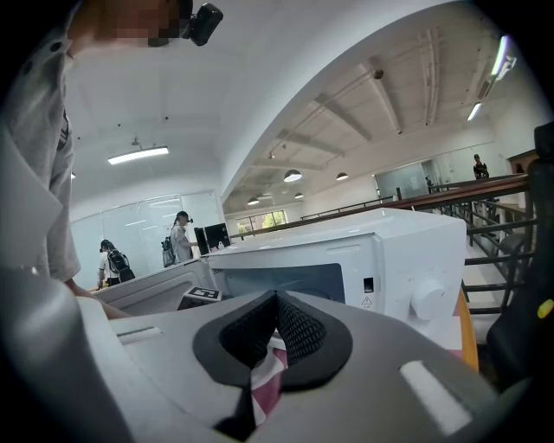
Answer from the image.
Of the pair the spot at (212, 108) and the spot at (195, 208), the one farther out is the spot at (195, 208).
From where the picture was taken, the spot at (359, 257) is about 0.13 m away.
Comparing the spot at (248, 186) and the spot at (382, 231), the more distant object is the spot at (248, 186).
